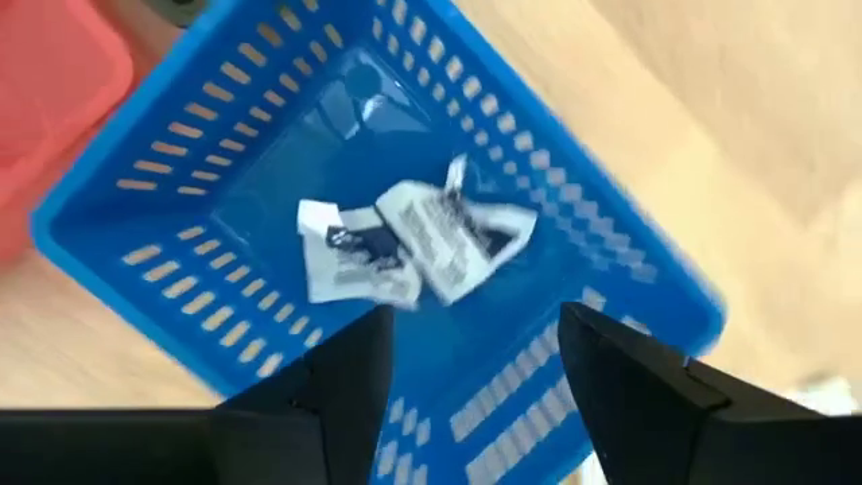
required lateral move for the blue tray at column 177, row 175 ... left
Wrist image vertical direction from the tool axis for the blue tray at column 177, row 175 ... up
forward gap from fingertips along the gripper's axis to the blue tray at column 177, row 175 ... 3.5 cm
